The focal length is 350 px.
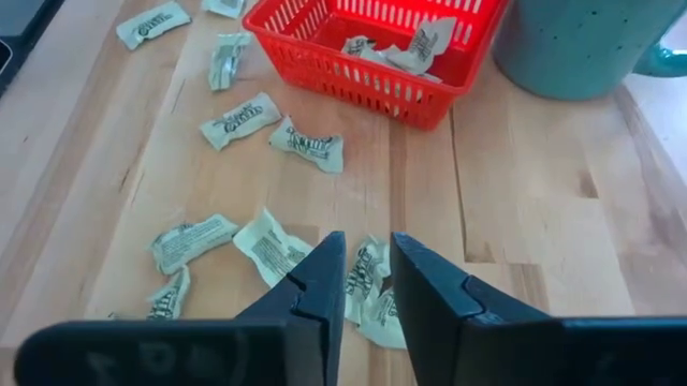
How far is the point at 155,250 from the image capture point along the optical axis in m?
0.207

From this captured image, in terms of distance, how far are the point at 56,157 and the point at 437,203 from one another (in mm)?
275

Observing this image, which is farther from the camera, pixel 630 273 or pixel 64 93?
pixel 64 93

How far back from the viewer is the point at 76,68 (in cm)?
29.9

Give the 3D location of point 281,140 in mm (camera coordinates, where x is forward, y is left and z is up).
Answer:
(243, 42, 35)

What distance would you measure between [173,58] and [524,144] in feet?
0.942

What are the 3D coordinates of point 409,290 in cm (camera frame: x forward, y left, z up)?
(8.8, -1.7, -2.5)

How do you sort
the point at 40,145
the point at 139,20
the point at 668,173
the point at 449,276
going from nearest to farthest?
the point at 449,276 < the point at 668,173 < the point at 40,145 < the point at 139,20

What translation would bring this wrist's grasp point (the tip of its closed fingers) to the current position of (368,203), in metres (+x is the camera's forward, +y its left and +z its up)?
(0.116, -0.007, 0.011)

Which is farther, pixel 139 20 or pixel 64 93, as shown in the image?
pixel 139 20

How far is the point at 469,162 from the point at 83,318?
0.839 ft

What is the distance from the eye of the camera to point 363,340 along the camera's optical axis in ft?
0.616

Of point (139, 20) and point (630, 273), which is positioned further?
point (139, 20)

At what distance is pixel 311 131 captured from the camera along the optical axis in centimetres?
25.4

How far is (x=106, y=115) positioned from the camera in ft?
0.893

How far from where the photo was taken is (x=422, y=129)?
248mm

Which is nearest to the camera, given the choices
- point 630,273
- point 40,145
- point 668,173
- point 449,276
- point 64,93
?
point 449,276

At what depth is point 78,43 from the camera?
1.029 ft

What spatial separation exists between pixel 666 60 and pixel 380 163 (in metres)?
0.202

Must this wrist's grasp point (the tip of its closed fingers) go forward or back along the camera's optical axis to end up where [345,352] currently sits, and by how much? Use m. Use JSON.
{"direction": "forward", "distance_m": 0.076}

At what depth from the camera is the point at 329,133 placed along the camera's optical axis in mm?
252

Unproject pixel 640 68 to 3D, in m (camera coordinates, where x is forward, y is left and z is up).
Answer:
(0.238, -0.204, 0.085)

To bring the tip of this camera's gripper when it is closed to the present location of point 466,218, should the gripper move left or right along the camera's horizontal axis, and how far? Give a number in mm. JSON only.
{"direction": "right", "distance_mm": 67}

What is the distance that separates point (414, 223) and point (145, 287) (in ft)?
0.547

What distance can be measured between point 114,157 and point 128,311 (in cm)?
11.6

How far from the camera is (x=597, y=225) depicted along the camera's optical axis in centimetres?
21.1

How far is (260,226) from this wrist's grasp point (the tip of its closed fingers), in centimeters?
11.2
